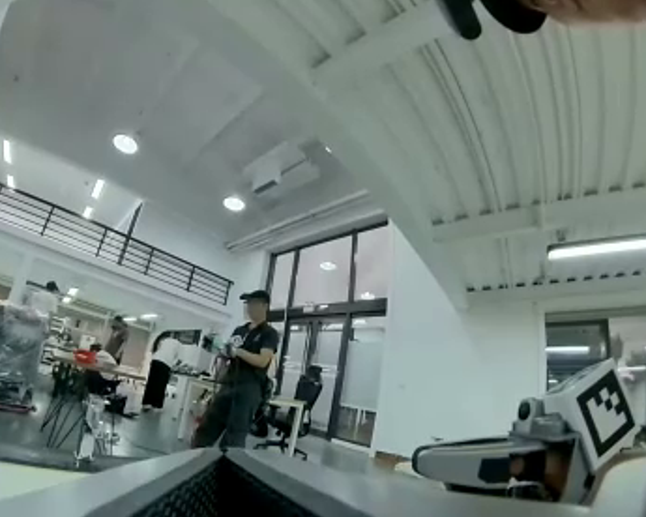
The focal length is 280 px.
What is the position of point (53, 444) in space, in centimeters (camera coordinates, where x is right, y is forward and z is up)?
(-175.7, 105.0, -125.6)

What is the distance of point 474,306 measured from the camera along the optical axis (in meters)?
4.069

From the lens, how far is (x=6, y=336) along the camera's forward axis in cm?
134.3

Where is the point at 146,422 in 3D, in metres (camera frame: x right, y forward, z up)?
(-1.986, 2.511, -1.943)

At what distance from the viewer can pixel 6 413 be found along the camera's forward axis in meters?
1.095

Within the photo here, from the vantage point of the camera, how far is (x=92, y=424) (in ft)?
1.361

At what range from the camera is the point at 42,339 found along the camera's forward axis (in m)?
1.622

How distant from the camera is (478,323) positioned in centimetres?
396.4

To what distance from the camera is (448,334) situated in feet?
13.310

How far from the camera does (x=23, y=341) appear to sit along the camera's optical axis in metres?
1.467

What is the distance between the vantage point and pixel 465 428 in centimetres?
343.3

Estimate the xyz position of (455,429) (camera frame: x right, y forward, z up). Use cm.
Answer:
(193.3, 346.9, -215.6)
